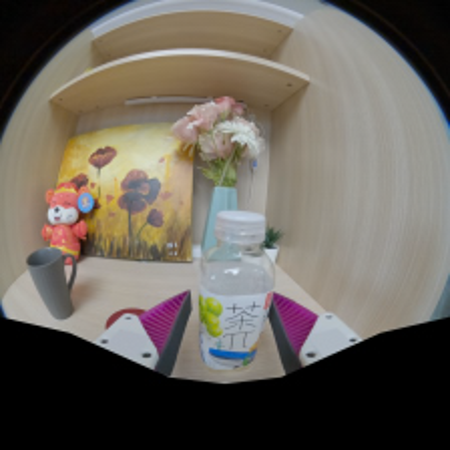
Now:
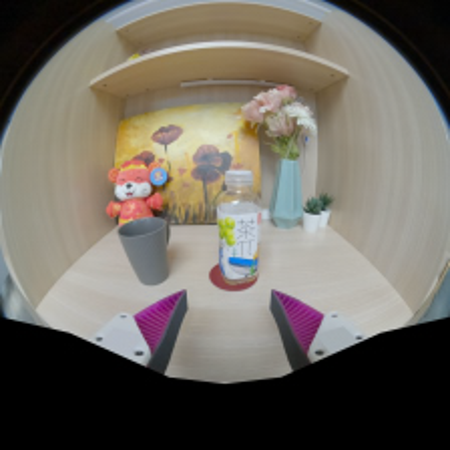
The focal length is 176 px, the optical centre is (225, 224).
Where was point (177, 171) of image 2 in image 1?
[105, 198]
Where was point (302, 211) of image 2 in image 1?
hidden
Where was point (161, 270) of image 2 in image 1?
[64, 305]
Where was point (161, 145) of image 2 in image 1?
[95, 168]
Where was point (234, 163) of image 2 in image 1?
[162, 192]
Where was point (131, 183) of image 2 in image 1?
[59, 208]
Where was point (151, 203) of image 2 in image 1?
[76, 231]
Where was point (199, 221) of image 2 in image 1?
[123, 256]
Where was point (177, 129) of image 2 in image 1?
[112, 151]
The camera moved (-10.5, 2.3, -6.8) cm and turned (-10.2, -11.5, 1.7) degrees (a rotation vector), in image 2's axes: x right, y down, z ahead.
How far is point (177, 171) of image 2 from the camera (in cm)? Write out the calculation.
Match in image 1: (105, 198)
Lens distortion: too large to triangulate
Depth by eye: about 51.1 cm
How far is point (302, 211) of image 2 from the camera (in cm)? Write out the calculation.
Match in image 1: hidden, so can't triangulate
Depth by eye: about 49.0 cm
